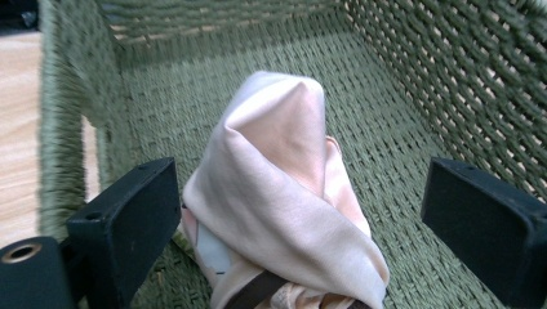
Give an estimate of the distance between the basket floor located at column 400, row 148 and the spot at pixel column 258, row 241.
[a] 10.0 centimeters [b] 30.2 centimeters [c] 17.4 centimeters [d] 5.8 centimeters
c

How far is the spot at pixel column 124, row 195 from where the picture was taken?
[a] 13.2 centimeters [b] 6.8 centimeters [c] 3.6 centimeters [d] 25.5 centimeters
b

I need the depth offset of the spot at pixel column 280, row 148 relative to the cloth located at column 284, row 193, please.
2.2 centimeters

Does the spot at pixel column 258, row 241 appear closer to the camera than the basket floor located at column 400, row 148 in this picture?
[a] Yes [b] No
a

Depth reading at the spot at pixel column 35, row 59?
[a] 26.6 centimeters [b] 213.3 centimeters [c] 106.5 centimeters [d] 53.2 centimeters
a

Which is closest to the camera between the spot at pixel column 19, row 32 and the spot at pixel column 505, row 273?
[a] the spot at pixel column 505, row 273 [b] the spot at pixel column 19, row 32
a

The spot at pixel column 195, row 34 — depth?
[a] 14.7 centimeters [b] 28.7 centimeters
b

